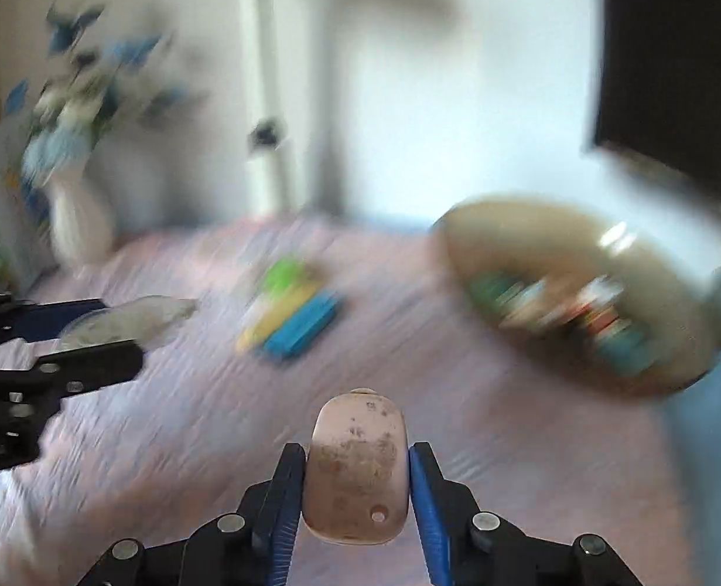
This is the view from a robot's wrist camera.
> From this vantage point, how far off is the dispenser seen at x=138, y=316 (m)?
0.153 m
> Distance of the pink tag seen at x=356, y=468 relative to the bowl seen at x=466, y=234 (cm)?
28.3 cm
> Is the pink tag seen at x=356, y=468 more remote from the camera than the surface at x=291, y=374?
no
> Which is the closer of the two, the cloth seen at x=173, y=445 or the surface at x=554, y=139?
the cloth seen at x=173, y=445
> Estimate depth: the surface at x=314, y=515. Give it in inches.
3.5 in
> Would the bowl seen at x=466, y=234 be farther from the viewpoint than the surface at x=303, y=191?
no
